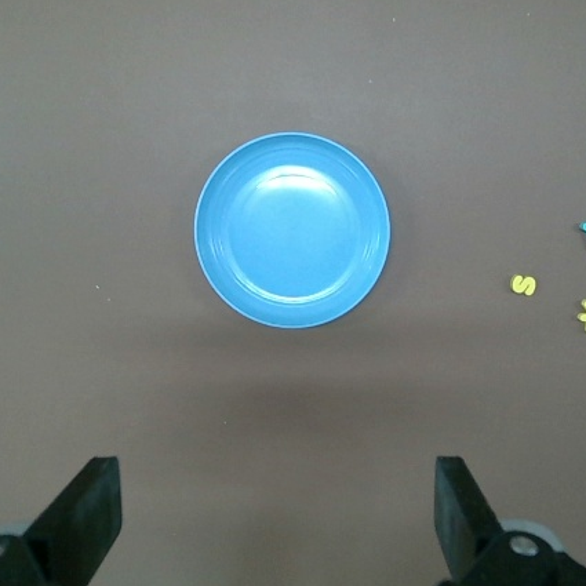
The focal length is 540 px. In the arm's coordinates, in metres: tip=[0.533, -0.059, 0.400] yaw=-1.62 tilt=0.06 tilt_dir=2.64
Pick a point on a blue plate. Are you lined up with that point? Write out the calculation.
Blue plate: at (291, 213)
Where the gripper would land: (313, 271)
Offset right in the image: about -0.022 m
Offset up in the image: about 0.061 m
Image right, in the arm's axes = (cos(yaw), sin(yaw)) = (cos(-1.62), sin(-1.62)) = (-0.049, -0.999)
Image up, in the arm's axes = (-sin(yaw), cos(yaw)) = (0.999, -0.049)
Move = offset right * image right + offset up * image up = -0.022 * (-0.049, -0.999) + 0.061 * (0.999, -0.049) = (0.062, 0.019) m
New position = tip + move = (0.533, -0.059) + (0.062, 0.019) = (0.595, -0.040) m
Length of the move = sqrt(0.062^2 + 0.019^2) = 0.065 m
Lined up (within 0.02 m)? 0.065 >= 0.02, so no
